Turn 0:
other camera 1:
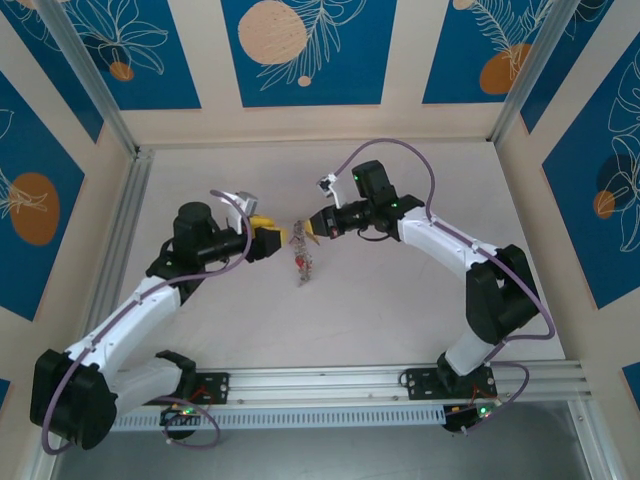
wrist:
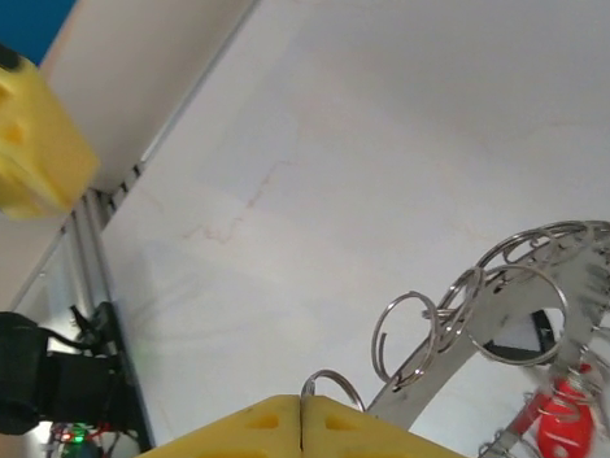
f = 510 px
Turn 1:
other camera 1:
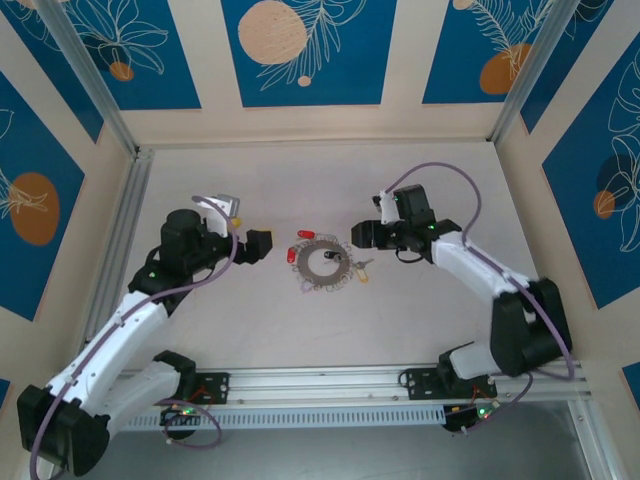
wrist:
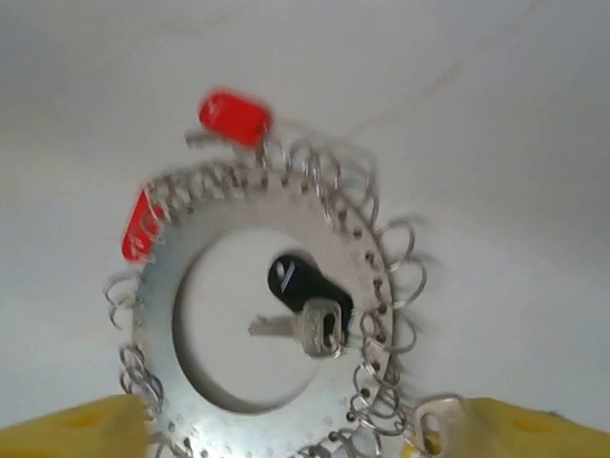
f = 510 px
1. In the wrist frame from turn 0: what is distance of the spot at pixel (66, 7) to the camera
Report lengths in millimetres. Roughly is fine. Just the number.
555
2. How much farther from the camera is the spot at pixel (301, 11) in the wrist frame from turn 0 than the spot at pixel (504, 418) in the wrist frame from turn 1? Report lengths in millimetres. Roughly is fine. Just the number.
404
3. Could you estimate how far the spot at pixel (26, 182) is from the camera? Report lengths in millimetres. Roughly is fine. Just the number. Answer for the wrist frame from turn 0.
124
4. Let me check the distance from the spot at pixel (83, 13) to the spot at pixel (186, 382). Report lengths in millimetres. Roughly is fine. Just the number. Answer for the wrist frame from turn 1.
259
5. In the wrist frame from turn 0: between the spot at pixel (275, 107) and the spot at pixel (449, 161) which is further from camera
spot at pixel (275, 107)
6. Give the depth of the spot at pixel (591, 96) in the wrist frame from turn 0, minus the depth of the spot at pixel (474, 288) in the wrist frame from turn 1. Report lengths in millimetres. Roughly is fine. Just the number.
76
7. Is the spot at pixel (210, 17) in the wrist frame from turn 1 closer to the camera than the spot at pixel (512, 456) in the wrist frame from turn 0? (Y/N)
N
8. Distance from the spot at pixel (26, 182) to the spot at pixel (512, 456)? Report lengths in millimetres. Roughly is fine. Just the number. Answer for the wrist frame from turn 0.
235
